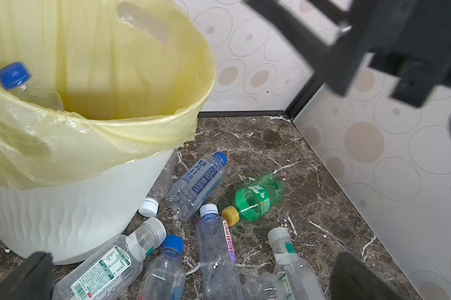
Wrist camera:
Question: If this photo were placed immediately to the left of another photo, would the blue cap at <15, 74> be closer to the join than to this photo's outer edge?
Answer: no

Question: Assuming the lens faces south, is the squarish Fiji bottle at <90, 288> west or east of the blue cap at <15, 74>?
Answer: west

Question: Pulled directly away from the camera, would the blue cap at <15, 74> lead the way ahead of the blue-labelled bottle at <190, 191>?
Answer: no

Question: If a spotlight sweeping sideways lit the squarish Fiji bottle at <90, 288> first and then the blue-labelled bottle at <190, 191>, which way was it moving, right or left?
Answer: right

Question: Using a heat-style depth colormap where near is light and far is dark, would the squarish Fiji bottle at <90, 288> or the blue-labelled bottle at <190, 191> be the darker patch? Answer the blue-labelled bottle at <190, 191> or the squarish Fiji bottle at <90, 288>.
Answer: the blue-labelled bottle

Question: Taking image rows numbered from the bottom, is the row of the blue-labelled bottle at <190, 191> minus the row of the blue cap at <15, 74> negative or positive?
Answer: negative

